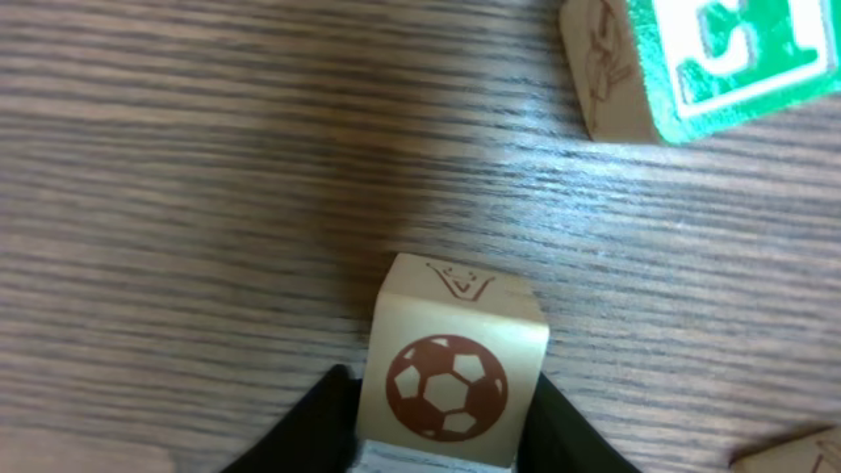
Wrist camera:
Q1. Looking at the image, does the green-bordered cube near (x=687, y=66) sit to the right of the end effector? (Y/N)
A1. Y

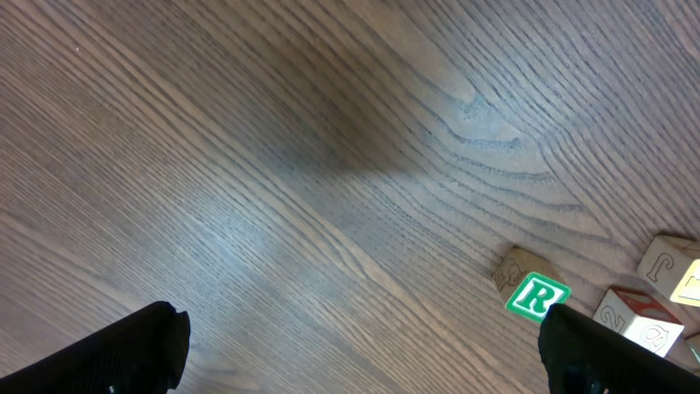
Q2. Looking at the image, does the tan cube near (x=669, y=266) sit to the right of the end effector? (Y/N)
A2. Y

